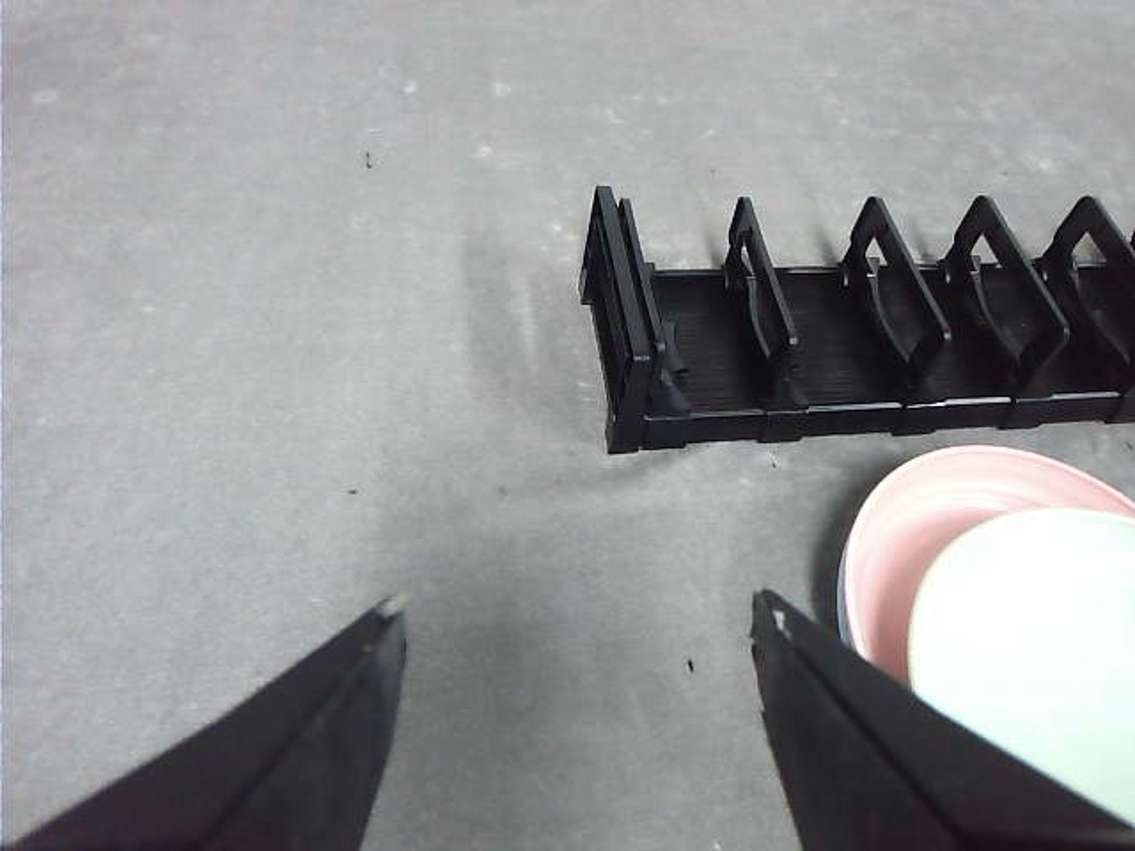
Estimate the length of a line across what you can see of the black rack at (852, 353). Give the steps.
Physical span ≈ 12.4 cm
Edges: (856, 220), (856, 433)
Span in pixels = 433 - 220 = 213 px
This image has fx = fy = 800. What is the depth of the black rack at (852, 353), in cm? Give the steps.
Depth = focal length * physical span / span in pixels = 800 * 12.4 / 213 = 46.6 cm
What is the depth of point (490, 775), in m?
0.328
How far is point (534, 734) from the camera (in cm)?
33.9
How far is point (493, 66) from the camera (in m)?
0.600
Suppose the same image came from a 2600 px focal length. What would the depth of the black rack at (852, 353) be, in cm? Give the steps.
Depth = focal length * physical span / span in pixels = 2600 * 12.4 / 213 = 151.4 cm
